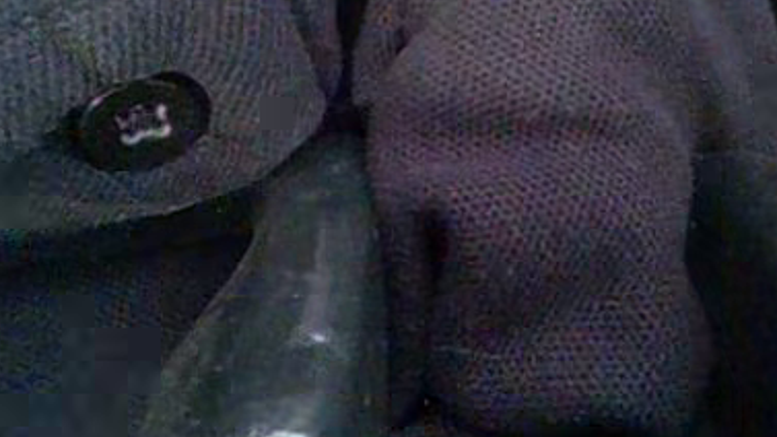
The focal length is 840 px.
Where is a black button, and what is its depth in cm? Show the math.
Pixel: (139, 120)
Edges: (79, 156), (207, 94)
Size in pixels = sqrt((207 - 79)^2 + (156 - 94)^2) = 142 px
Real size ≈ 1.2 cm
Depth = focal length * real size / size in pixels = 840 * 1.2 / 142 = 7.1 cm
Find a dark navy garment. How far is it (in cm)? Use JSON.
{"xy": [541, 182], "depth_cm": 7.4}
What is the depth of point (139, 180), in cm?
7.5
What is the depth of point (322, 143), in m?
0.088
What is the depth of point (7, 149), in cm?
6.5
